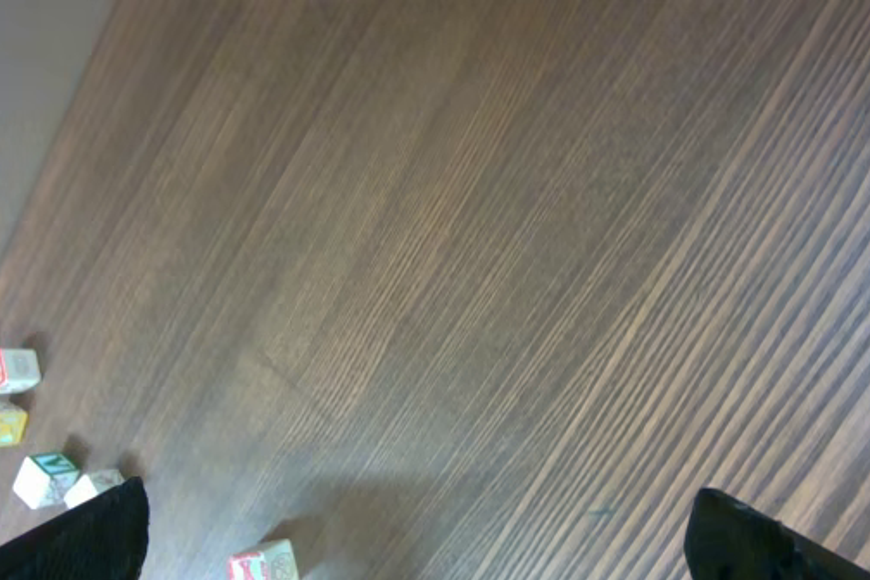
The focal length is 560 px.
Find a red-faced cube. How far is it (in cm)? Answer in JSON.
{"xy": [11, 365], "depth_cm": 46.9}
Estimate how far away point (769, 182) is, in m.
0.291
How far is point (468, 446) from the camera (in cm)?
33.8
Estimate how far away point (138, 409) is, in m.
0.439
